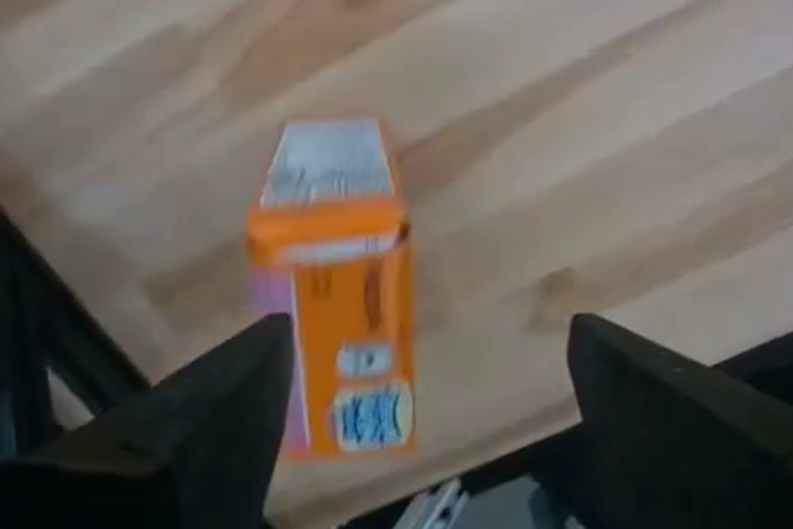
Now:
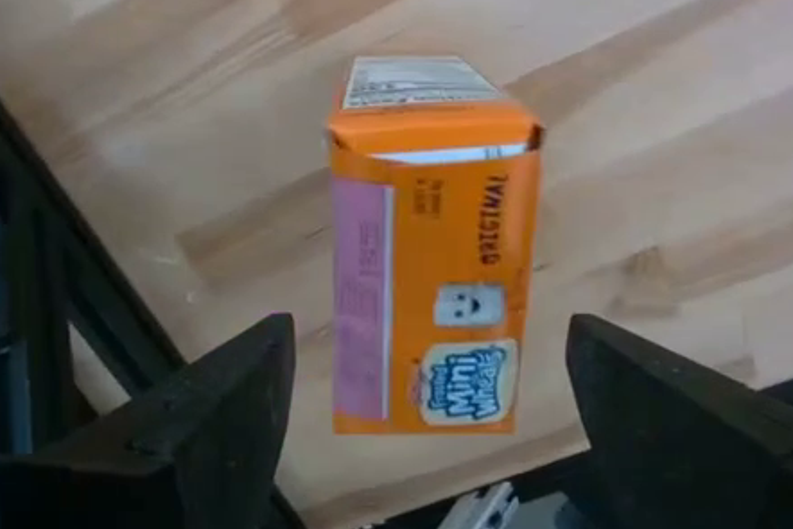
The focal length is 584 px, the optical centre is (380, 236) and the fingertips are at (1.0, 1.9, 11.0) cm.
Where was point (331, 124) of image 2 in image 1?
[248, 223]
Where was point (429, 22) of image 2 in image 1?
[349, 88]
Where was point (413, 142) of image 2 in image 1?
[309, 239]
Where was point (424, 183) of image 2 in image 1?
[318, 273]
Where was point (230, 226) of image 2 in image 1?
[187, 271]
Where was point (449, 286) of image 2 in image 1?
[346, 346]
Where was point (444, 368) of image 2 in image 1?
[351, 407]
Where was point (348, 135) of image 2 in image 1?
[260, 235]
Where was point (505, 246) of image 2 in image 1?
[386, 314]
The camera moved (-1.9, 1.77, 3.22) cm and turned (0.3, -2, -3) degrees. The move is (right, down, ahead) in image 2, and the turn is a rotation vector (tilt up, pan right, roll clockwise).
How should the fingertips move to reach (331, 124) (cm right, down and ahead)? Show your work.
Same point in image 1: (248, 223)
Lens distortion: small
With the camera's turn undone = (248, 223) rotated by (-0.3, 2, 3) degrees = (270, 220)
Shift in y = 220 - 124 = 96 px
Pixels from centre = 220 - 236 = -16 px
Depth = (focal length * move down - pixels from centre * move ahead) / shift = (584 * 1.77 - (-16) * 3.22) / 96 = (1033.68 - (-51.52)) / 96 = 1085.2 / 96 = 11.3 cm
Right of the camera = (x - centre x) * depth / focal length = (331 - 380) * 11.3 / 584 = -0.9 cm
Down from the camera = (y - centre y) * depth / focal length = (124 - 236) * 11.3 / 584 = -2.2 cm
Offset = (right, down, depth) - fingertips = (-0.9, -2.2, 11.3) - (1.0, 1.9, 11.0) = (-1.9, -4.1, 0.3) cm
Is that point where the fingertips would close? no
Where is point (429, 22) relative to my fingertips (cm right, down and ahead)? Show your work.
Same point in image 1: (349, 88)
Lens distortion: small
With the camera's turn undone = (349, 88) rotated by (-0.3, 2, 3) degrees = (377, 91)
Shift in y = 91 - 22 = 69 px
Pixels from centre = 91 - 236 = -145 px
Depth = (focal length * move down - pixels from centre * move ahead) / shift = (584 * 1.77 - (-145) * 3.22) / 69 = (1033.68 - (-466.9)) / 69 = 1500.58 / 69 = 21.7 cm
Right of the camera = (x - centre x) * depth / focal length = (429 - 380) * 21.7 / 584 = 1.8 cm
Down from the camera = (y - centre y) * depth / focal length = (22 - 236) * 21.7 / 584 = -8.0 cm
Offset = (right, down, depth) - fingertips = (1.8, -8.0, 21.7) - (1.0, 1.9, 11.0) = (0.8, -9.9, 10.7) cm
Is that point where the fingertips would close? no
